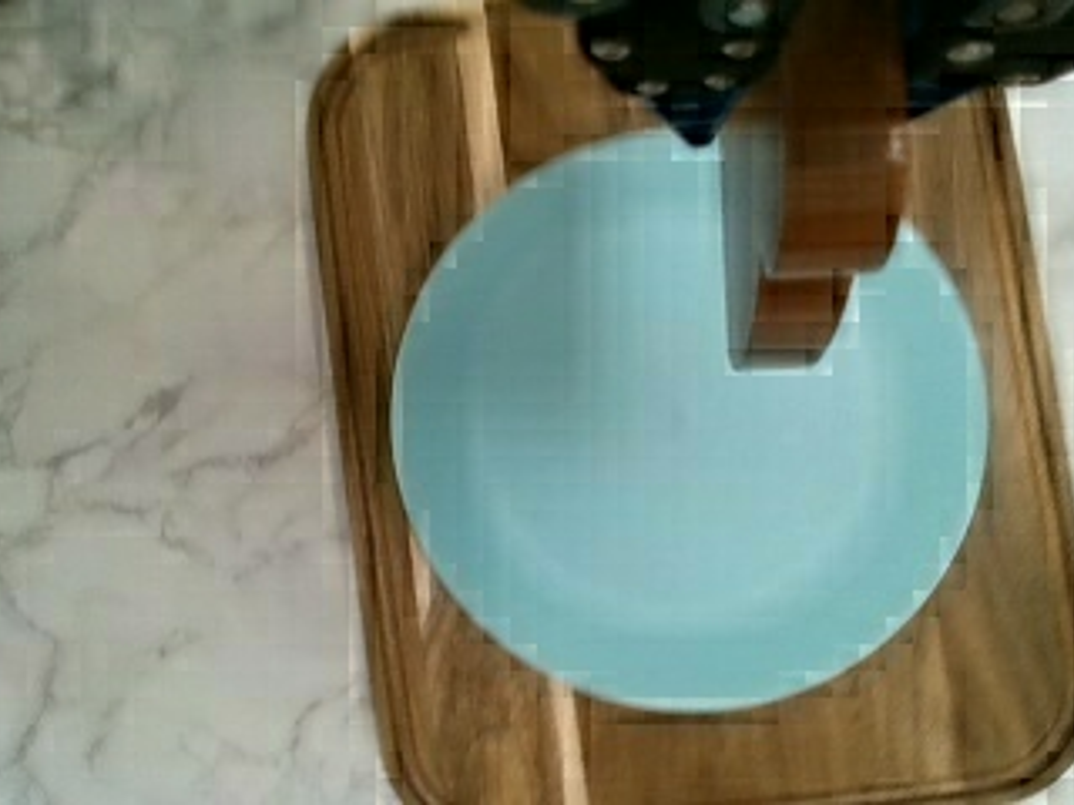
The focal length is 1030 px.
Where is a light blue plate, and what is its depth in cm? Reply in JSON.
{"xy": [689, 521], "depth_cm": 45.3}
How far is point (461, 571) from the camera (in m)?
0.447
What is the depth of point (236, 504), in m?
0.491
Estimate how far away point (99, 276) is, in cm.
50.3
